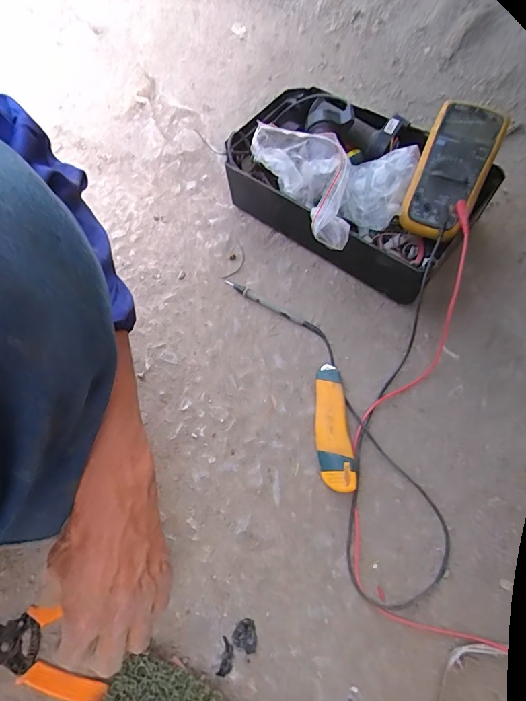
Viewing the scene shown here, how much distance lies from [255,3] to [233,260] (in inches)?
27.74

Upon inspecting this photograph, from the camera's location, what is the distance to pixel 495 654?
1.291 ft

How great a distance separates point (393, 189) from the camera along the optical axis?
55.9 centimetres

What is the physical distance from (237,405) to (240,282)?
0.184 metres

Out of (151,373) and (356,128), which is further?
(356,128)

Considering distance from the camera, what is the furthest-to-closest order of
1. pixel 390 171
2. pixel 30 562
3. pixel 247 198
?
pixel 247 198 → pixel 390 171 → pixel 30 562

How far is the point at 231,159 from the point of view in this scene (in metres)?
0.586

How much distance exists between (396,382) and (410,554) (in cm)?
19.4

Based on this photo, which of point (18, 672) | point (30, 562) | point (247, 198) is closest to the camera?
point (18, 672)

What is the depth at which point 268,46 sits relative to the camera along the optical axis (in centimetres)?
84.3

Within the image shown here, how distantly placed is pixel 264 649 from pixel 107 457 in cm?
26.4

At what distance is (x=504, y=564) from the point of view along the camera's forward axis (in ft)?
1.422

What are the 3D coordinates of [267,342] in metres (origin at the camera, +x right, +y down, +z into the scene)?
(0.006, -0.011, 0.559)

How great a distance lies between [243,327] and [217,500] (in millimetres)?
227

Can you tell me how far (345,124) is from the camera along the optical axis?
2.009 feet

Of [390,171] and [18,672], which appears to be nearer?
[18,672]

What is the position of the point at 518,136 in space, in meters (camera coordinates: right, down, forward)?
(0.448, -0.375, 0.719)

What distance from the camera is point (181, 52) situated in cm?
86.6

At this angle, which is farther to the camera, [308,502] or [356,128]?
[356,128]

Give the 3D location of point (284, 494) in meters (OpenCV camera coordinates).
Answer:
(0.025, 0.165, 0.471)

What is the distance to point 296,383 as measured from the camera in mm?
529

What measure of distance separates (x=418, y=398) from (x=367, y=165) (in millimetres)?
333

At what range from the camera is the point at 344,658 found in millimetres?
401
